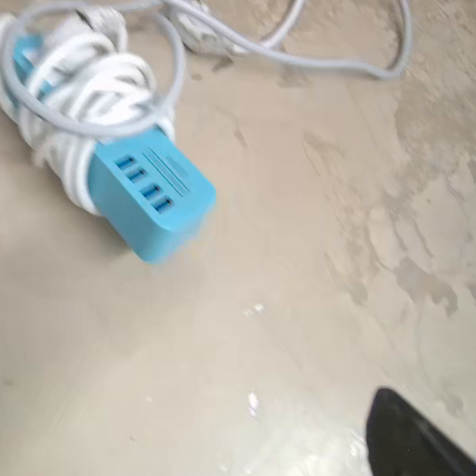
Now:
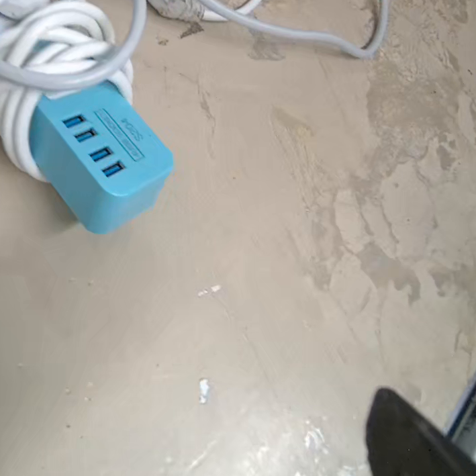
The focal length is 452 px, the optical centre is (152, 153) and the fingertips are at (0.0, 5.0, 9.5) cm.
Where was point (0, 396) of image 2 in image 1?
[70, 412]
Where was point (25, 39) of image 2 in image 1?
[80, 92]
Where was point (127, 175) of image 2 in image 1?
[175, 209]
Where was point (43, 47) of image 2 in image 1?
[96, 98]
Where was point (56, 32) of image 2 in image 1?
[107, 84]
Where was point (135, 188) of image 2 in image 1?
[183, 221]
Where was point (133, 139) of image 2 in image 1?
[178, 176]
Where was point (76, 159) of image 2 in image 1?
[130, 197]
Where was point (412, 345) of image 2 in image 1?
[452, 356]
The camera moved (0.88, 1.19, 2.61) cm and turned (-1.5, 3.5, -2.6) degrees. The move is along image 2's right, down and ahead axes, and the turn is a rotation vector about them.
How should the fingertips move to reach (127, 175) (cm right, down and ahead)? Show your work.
Match in image 1: (175, 209)
Lens distortion: small, but non-square pixels can throw off triangulation
Depth ~ 21.3 cm
Right of the camera = (x - centre x) * depth / focal length = (127 - 152) * 21.3 / 452 = -1.2 cm
Down from the camera = (y - centre y) * depth / focal length = (175 - 153) * 21.3 / 452 = 1.0 cm
Offset = (right, down, depth) - fingertips = (-1.2, 1.0, 21.3) - (0.0, 5.0, 9.5) = (-1.2, -4.0, 11.8) cm
Would the fingertips close on that exact spot? no
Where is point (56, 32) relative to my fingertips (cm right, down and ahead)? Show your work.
Match in image 1: (107, 84)
Lens distortion: small, but non-square pixels can throw off triangulation
Depth ~ 23.1 cm
Right of the camera ~ -4.9 cm
Down from the camera ~ -5.8 cm
Offset = (right, down, depth) - fingertips = (-4.9, -5.8, 23.1) - (0.0, 5.0, 9.5) = (-4.9, -10.8, 13.6) cm
Would the fingertips close on that exact spot? no
